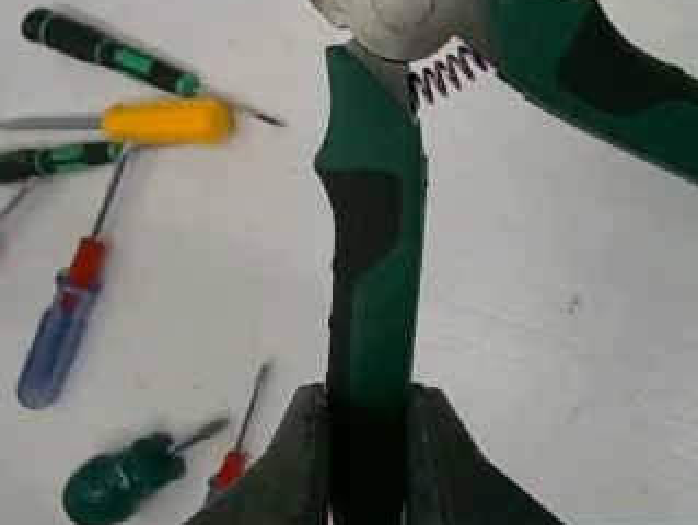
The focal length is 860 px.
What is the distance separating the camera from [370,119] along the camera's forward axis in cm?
11.3

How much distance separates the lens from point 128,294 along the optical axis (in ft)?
1.34

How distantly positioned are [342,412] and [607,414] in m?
0.18

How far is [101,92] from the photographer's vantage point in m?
0.40

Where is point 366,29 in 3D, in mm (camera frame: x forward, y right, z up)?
(108, 2, 29)

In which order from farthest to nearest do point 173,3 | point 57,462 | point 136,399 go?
point 57,462 → point 136,399 → point 173,3

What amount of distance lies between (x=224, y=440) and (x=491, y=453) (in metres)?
0.13

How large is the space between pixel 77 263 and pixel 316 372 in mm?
133

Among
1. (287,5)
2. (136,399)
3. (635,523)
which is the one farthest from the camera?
(136,399)

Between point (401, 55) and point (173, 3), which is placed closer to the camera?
point (401, 55)

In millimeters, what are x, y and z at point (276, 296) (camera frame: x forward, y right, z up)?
(361, -30, -14)

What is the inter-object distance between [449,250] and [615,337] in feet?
0.22

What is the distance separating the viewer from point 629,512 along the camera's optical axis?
0.29 metres

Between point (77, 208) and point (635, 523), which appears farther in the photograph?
point (77, 208)

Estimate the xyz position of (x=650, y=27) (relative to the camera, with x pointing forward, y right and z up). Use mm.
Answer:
(266, 95, 74)

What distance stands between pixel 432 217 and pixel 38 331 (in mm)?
219

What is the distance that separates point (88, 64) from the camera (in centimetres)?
40.6

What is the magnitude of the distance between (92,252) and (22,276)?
6.9 cm

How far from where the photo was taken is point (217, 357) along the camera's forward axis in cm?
38.3

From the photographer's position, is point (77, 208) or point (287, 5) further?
point (77, 208)

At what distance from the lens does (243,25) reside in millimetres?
353

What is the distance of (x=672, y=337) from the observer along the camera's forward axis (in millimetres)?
273

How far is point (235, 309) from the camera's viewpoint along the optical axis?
0.37m
